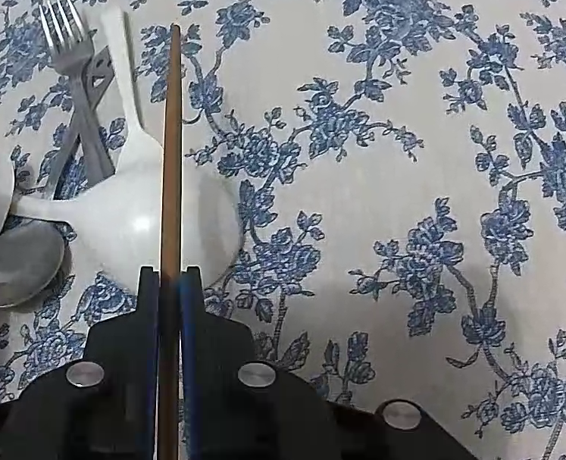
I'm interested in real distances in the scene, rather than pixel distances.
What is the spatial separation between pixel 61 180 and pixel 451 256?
178mm

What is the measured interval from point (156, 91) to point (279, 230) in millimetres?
101

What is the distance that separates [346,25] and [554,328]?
18.2cm

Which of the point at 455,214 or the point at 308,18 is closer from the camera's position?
the point at 455,214

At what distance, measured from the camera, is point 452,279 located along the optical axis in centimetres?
17.5

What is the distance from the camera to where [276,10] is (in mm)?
244

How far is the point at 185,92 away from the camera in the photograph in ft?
0.73

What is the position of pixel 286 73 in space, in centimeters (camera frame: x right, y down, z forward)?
(0.3, -7.6, 22.3)

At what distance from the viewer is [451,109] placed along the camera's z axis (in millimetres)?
208

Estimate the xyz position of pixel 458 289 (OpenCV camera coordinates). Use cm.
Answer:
(6.9, 2.4, 17.3)

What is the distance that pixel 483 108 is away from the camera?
208mm

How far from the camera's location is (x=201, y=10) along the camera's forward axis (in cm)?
24.9

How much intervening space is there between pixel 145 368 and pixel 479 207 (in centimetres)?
15.3

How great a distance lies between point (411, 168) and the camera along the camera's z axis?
0.20 meters

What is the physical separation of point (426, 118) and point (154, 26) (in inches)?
6.38

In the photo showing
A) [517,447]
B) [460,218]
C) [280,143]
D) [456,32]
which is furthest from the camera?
[456,32]

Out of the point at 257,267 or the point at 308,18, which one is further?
the point at 308,18

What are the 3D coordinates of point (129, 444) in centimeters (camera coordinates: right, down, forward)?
(-2.3, 3.6, 6.8)

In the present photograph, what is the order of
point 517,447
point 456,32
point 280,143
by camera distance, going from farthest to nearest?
point 456,32
point 280,143
point 517,447

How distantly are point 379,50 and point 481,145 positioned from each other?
7.3 centimetres

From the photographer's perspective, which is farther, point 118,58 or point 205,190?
point 118,58

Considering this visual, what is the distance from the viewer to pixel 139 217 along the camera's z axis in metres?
0.17

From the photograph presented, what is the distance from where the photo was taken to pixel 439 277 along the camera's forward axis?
176 millimetres
